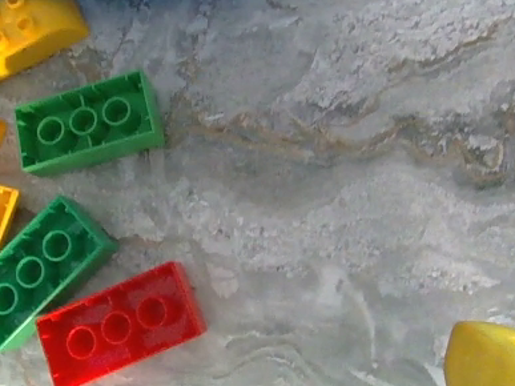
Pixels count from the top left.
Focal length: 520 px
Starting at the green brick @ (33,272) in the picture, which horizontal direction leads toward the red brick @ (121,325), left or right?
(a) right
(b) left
a

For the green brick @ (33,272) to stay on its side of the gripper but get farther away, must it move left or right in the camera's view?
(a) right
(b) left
b

